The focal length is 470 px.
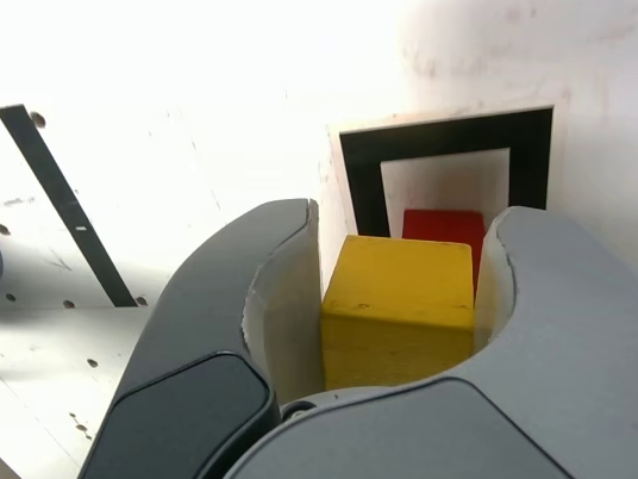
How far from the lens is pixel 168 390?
69 mm

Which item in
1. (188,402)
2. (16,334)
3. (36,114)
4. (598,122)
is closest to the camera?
(188,402)

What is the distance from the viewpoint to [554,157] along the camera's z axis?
0.715ft

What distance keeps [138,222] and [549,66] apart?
23.6 centimetres

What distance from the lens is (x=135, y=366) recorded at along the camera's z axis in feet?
0.240

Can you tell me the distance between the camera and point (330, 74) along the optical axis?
0.215 m

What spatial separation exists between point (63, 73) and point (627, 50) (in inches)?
10.30

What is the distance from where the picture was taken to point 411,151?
0.229m

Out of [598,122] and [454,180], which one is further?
[454,180]

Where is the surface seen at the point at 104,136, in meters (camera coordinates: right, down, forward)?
(-0.119, -0.057, 0.256)

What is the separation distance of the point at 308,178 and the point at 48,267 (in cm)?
21.0

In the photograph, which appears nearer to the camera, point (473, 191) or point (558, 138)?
point (558, 138)

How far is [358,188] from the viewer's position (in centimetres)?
24.6

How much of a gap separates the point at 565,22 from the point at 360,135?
0.316 feet

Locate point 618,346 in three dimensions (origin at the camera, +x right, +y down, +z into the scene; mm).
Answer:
(41, 15, 63)

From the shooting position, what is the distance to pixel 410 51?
0.203m

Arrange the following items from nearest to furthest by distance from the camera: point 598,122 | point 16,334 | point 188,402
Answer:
point 188,402, point 598,122, point 16,334

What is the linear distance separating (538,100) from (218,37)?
147 mm

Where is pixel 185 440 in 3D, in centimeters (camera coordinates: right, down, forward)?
(-1.8, 2.7, 6.2)

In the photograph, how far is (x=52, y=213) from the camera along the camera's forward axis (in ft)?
0.971

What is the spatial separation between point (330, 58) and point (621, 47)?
0.391 ft

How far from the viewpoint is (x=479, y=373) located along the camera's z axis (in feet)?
0.200

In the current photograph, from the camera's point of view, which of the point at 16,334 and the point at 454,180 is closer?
the point at 454,180
